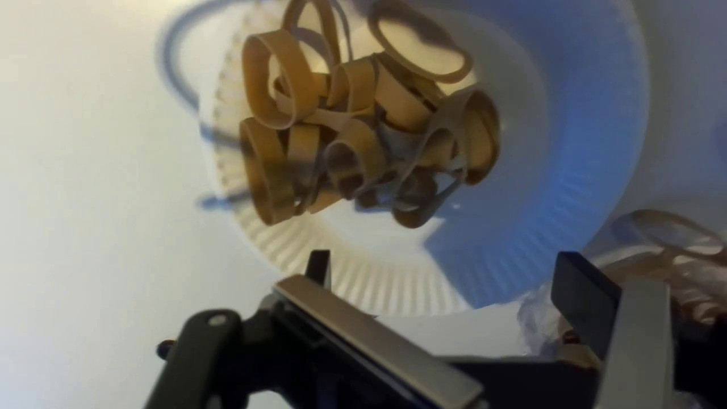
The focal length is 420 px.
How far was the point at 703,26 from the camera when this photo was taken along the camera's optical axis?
0.664 feet

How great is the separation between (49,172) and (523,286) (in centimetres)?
27.9

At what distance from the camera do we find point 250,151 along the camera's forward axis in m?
0.207

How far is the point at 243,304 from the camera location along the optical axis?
11.26 inches

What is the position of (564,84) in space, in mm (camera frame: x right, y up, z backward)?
(101, 62, -211)

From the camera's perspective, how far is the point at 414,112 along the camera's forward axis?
176 millimetres

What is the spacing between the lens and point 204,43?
197 mm

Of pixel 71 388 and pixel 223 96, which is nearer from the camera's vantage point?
pixel 223 96

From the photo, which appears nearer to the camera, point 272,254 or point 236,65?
point 236,65

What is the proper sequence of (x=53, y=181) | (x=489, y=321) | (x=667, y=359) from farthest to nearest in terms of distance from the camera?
(x=489, y=321)
(x=53, y=181)
(x=667, y=359)

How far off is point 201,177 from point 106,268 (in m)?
0.096

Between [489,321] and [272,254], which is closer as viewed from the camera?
[272,254]

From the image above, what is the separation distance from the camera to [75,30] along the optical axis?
7.57 inches

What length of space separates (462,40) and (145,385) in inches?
13.18

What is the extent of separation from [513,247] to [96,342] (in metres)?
0.295

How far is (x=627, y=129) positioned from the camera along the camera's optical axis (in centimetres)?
21.3

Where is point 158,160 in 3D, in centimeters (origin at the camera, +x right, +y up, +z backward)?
(-11.3, 2.5, -22.8)

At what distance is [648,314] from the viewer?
0.105 metres

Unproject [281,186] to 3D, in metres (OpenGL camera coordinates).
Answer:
(-0.040, 0.009, -0.198)

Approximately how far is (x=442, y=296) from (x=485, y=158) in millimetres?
110

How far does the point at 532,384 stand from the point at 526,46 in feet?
0.554

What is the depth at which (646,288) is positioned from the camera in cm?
12.0

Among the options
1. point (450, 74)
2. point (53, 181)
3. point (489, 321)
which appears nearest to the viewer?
point (450, 74)
